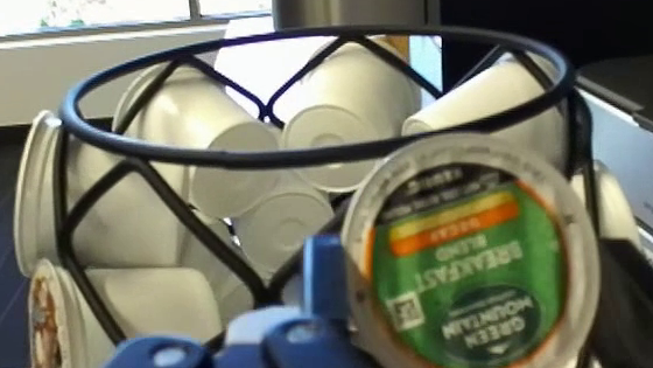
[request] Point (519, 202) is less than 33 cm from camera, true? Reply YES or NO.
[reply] YES
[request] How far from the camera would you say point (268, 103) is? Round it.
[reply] Approx. 30 cm
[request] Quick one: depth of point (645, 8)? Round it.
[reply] Approx. 56 cm
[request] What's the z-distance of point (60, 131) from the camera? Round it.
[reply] Approx. 24 cm
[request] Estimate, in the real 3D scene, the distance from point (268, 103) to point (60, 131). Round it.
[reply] Approx. 9 cm
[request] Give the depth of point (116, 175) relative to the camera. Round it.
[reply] Approx. 23 cm
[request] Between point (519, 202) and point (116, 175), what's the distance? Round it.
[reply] Approx. 12 cm
